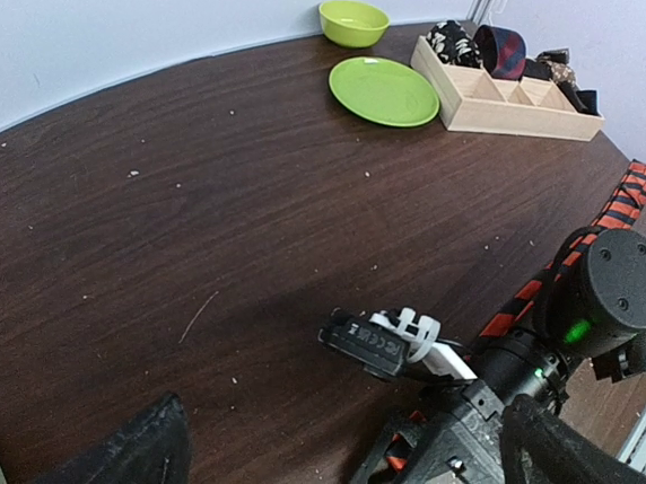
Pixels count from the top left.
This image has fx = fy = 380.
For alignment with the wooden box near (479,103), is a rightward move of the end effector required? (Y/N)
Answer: Y
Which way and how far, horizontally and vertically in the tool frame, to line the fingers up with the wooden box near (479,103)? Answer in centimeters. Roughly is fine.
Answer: right: 17 cm, up: 4 cm
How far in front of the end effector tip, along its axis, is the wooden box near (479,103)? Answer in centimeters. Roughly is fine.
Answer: 41 cm
